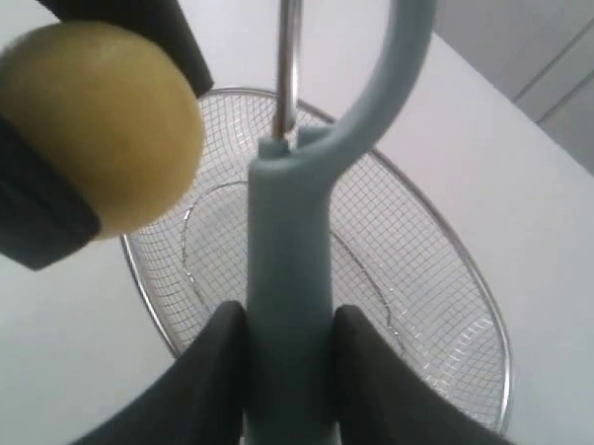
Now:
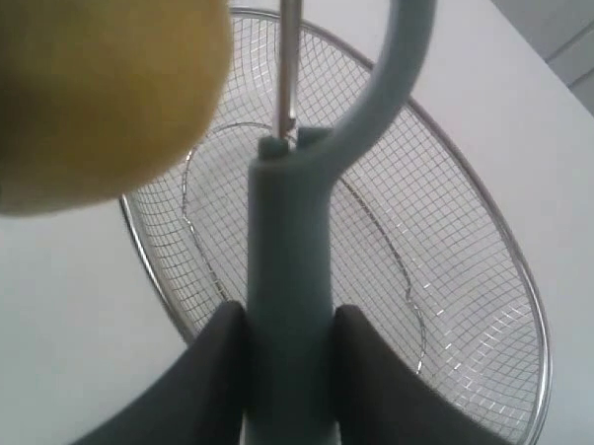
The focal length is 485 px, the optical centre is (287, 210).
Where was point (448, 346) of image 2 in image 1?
[426, 366]
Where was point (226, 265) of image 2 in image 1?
hidden
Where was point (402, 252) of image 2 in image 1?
[380, 283]
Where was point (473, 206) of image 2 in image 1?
[436, 237]
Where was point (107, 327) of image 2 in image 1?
[123, 368]
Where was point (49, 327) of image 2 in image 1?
[74, 371]
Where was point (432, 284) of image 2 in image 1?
[409, 310]
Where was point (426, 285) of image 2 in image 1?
[404, 312]
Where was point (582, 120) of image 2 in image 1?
[542, 151]
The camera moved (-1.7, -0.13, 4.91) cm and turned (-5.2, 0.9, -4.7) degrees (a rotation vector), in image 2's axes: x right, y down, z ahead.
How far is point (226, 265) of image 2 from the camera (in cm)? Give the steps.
Same point in image 1: hidden, so can't triangulate
Depth ≈ 30.5 cm
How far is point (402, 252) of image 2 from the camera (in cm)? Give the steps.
Same point in image 1: (380, 283)
Lens distortion: small
Without the rotation = (380, 283) rotated by (5.2, -0.9, 4.7) degrees = (367, 245)
Disparity in x = 367 - 402 = -35 px
Pixels from centre = 367 - 287 = 80 px
Depth = (focal length × move right - pixels from centre × move ahead) / disparity = (485 × (-1.7) - 80 × 4.91) / (-35) = (-824.5 - 392.8) / (-35) = -1217.3 / (-35) = 34.8 cm
